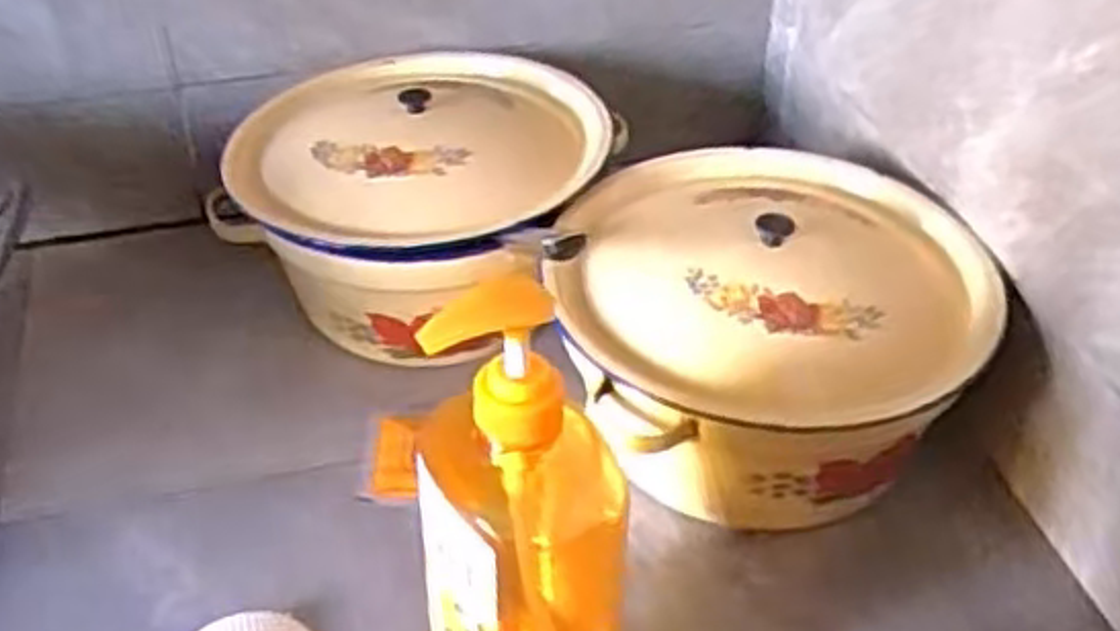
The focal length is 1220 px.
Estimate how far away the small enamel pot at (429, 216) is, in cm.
80.4
